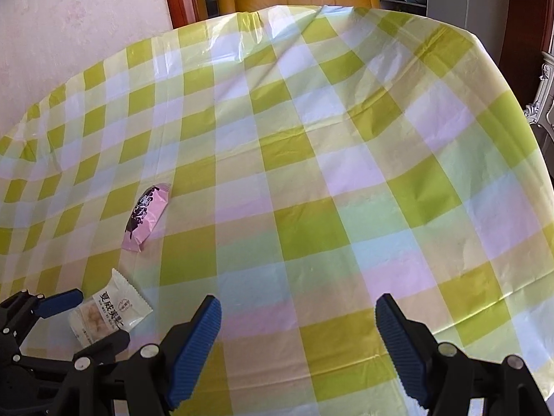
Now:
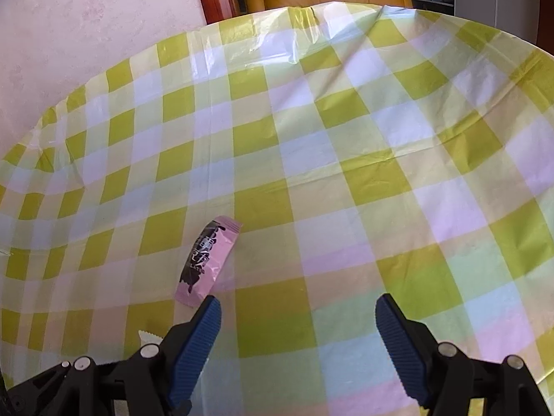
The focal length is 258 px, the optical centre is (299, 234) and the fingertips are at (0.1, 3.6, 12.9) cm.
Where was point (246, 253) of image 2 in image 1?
[176, 210]
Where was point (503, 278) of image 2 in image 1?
[398, 225]
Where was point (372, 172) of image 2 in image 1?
[284, 145]
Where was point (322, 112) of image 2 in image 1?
[254, 101]
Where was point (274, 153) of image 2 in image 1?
[210, 136]
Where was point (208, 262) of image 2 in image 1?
[146, 216]
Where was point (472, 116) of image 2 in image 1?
[380, 91]
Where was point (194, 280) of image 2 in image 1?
[133, 228]
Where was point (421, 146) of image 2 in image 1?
[331, 121]
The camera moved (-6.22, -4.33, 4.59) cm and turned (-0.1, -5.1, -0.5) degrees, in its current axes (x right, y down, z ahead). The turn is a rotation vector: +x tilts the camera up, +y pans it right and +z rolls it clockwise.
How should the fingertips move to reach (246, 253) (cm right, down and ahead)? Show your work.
Match in image 1: (176, 210)
Lens distortion: too large to triangulate
Depth by eye ~ 21.7 cm
Right of the camera = (x - centre x) * depth / focal length = (246 - 299) * 21.7 / 258 = -4.5 cm
Down from the camera = (y - centre y) * depth / focal length = (253 - 234) * 21.7 / 258 = 1.6 cm
From the fingertips = (right, down, depth) - fingertips = (-4.5, 1.6, 21.7) - (0.1, 3.6, 12.9) = (-4.6, -2.0, 8.8) cm
Would closing now pinch that exact spot? no
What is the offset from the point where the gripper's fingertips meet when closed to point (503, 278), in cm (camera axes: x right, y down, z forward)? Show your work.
Match in image 1: (398, 225)
Lens distortion: too large to triangulate
Depth by eye ~ 16.0 cm
Right of the camera ~ 16.8 cm
Down from the camera ~ 3.6 cm
From the fingertips = (right, down, depth) - fingertips = (16.8, 3.6, 16.0) - (0.1, 3.6, 12.9) = (16.7, 0.0, 3.1) cm
Would closing now pinch that exact spot? no
